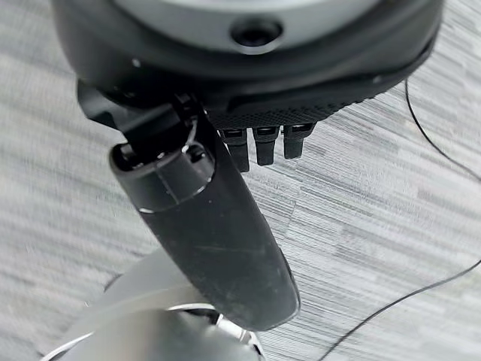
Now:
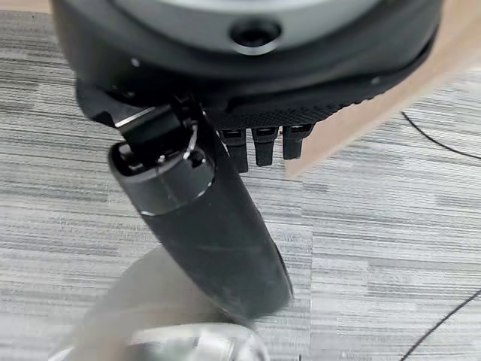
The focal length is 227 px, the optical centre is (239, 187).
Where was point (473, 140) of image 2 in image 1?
[464, 151]
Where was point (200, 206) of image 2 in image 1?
on the gripper
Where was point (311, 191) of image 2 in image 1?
[311, 151]
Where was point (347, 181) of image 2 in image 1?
[345, 152]
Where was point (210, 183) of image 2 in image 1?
on the gripper
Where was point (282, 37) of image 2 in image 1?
on the gripper
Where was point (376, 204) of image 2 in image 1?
[365, 180]
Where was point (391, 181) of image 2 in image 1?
[383, 164]
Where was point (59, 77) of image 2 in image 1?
out of view
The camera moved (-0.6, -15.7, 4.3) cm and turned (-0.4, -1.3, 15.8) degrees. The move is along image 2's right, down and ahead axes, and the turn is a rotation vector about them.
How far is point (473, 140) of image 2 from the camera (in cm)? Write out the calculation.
In image 1: (464, 151)
Lens distortion: small
With the camera's turn undone = (464, 151) rotated by (0.4, 1.3, -15.8) degrees = (456, 86)
Shift in y = 86 - 140 = -54 px
Pixels from centre = 86 - 187 = -101 px
Depth = (focal length * move down - pixels from centre * move ahead) / shift = (227 * (-15.7) - (-101) * 4.3) / (-54) = (-3563.9 - (-434.3)) / (-54) = -3129.6 / (-54) = 58.0 cm
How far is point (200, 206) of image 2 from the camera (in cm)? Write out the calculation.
In image 1: it moves with the camera, so can't triangulate
Depth by eye ~ 6.4 cm
